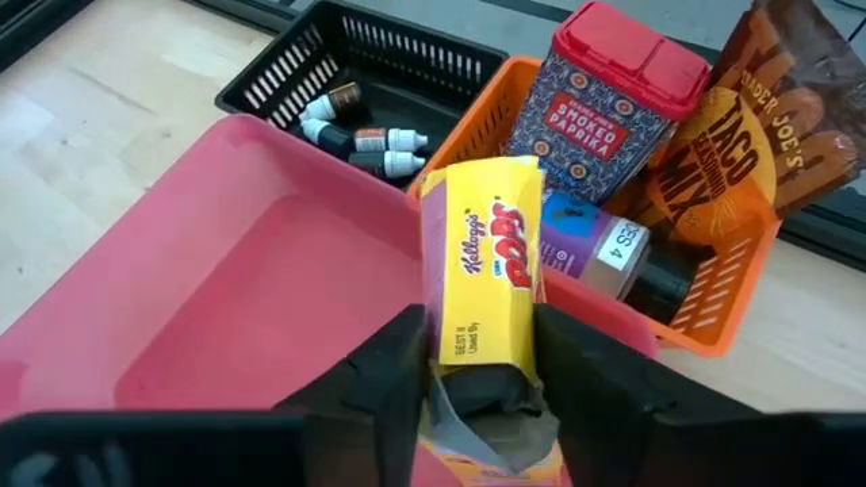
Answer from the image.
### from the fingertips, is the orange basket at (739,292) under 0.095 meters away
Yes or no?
no

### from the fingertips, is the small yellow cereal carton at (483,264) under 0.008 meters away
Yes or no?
no

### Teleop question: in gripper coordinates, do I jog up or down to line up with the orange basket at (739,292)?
down

